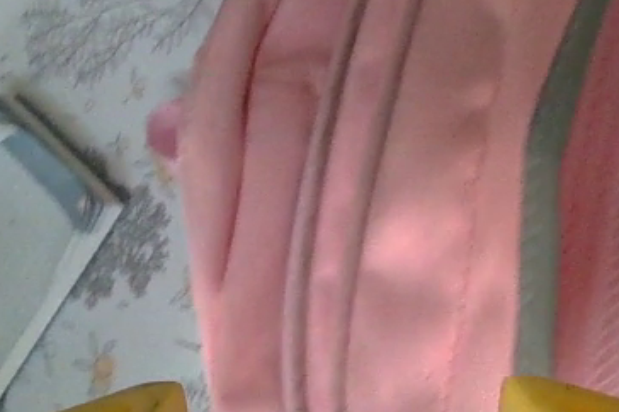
Q: To push the book toward the gripper, which side of it should your hand go on, right or left, as seen from the camera?
A) right
B) left
A: B
Q: Is the horizontal gap from the book to the right edge bigger than half the image width?
A) yes
B) no
A: A
